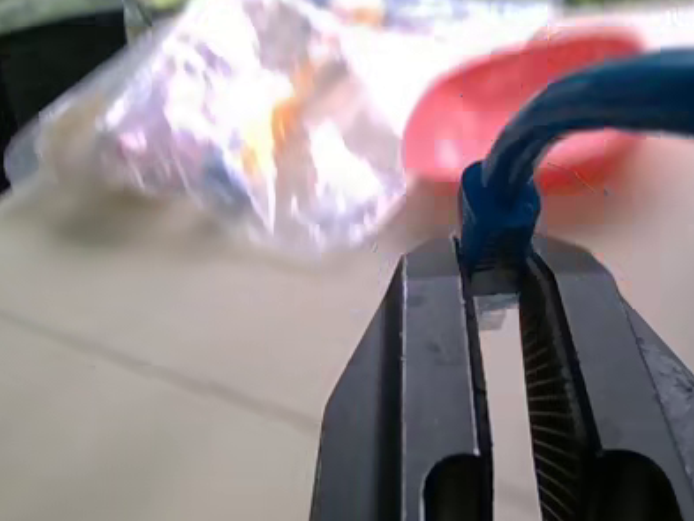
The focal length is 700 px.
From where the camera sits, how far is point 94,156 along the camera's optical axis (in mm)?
506

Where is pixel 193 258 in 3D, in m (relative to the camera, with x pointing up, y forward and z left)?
(0.002, 0.459, 0.097)

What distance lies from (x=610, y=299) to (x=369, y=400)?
0.03 metres

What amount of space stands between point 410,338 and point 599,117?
0.03 metres

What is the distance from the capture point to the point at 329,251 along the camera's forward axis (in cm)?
40.2

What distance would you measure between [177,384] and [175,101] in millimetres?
229

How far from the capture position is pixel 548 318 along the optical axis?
73 mm

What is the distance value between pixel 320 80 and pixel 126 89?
15.3 centimetres

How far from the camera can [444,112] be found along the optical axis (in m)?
0.41

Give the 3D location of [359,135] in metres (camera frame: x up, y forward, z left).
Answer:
(0.080, 0.445, -0.008)

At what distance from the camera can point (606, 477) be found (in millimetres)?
59

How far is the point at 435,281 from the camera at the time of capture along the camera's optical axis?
0.08 metres

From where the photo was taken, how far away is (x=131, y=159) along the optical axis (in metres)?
0.49

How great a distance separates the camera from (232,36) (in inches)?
21.15

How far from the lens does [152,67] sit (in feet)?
1.76

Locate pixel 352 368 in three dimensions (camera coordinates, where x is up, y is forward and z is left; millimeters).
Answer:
(-11, 70, -1)

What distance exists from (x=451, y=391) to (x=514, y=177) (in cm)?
2.2

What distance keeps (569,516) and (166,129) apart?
47.1cm
